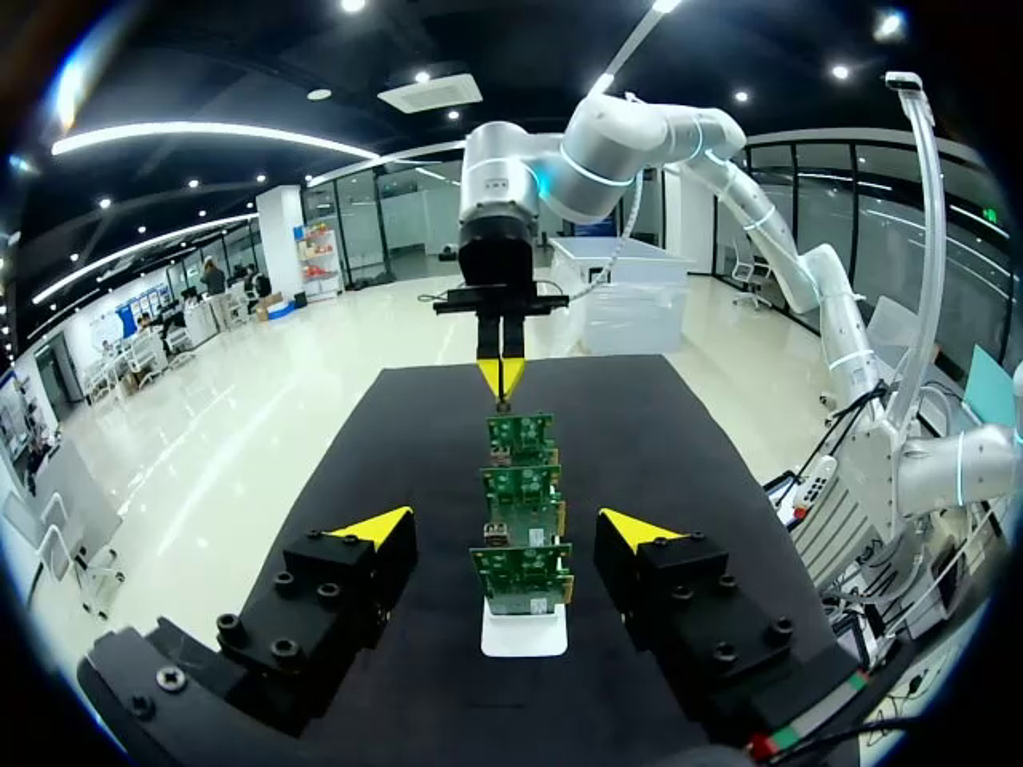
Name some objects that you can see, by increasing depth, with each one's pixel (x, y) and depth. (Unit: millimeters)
green circuit board: [515, 580]; 216 mm
white plastic holder: [502, 636]; 255 mm
green circuit board: [513, 440]; 332 mm
white storage box: [641, 309]; 2385 mm
office chair: [752, 274]; 3660 mm
office chair: [237, 309]; 4737 mm
shelving unit: [318, 256]; 4950 mm

